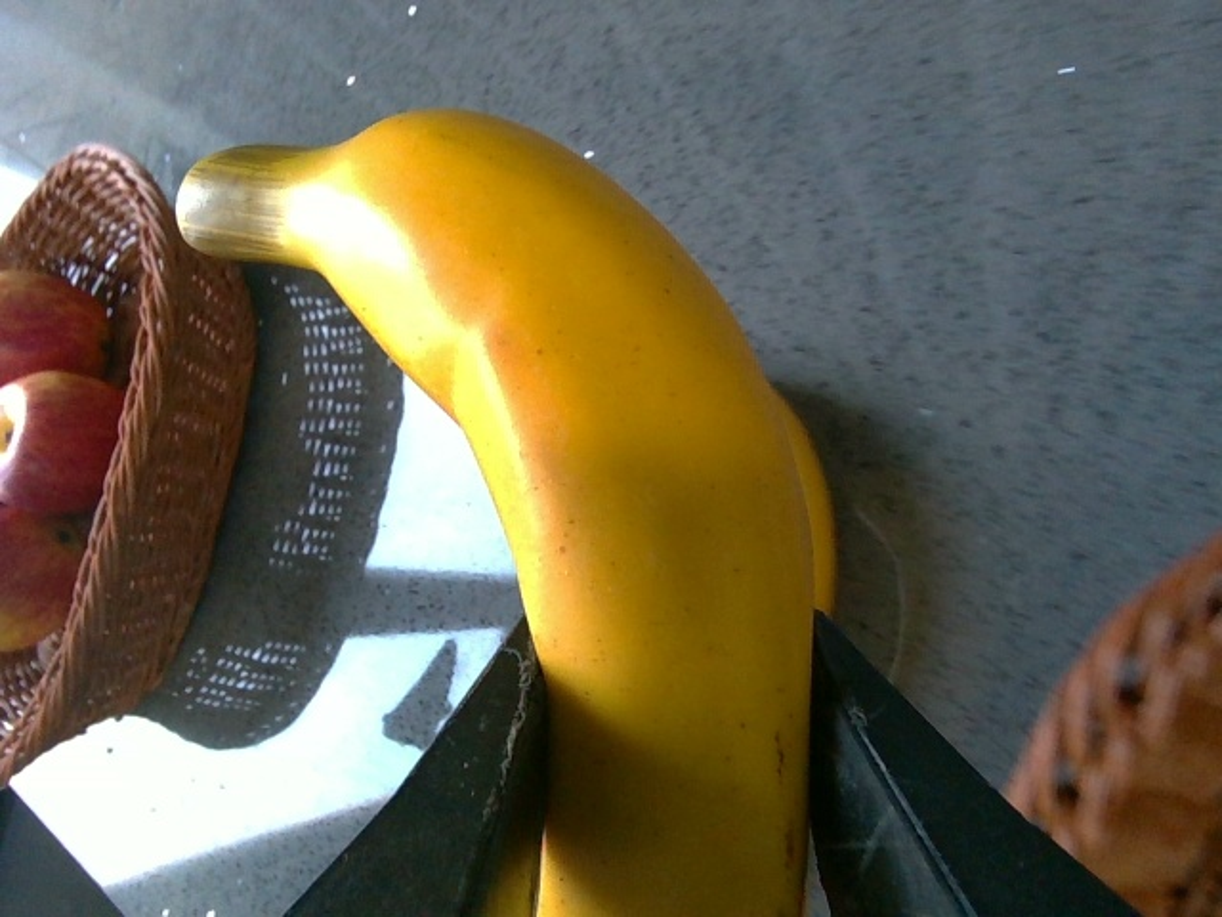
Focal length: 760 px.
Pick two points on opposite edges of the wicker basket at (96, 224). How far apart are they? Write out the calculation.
Real span ~ 27.6 cm
Edges: (127, 157), (127, 711)
Apparent span = 711 - 157 = 554 px
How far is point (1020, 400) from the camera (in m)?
0.23
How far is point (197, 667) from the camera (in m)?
0.40
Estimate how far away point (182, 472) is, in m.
0.36
